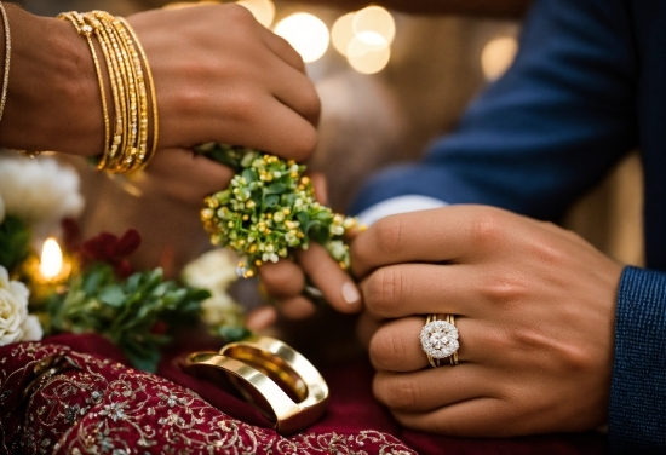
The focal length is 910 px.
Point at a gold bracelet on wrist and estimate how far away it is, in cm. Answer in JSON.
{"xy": [122, 91], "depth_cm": 37.2}
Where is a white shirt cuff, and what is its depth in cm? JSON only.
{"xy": [398, 207], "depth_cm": 48.8}
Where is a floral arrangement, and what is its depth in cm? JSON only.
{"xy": [269, 209], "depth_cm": 38.6}
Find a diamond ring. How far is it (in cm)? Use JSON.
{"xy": [440, 340], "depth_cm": 37.6}
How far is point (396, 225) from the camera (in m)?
0.39
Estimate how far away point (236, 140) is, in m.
0.40
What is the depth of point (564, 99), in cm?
52.7
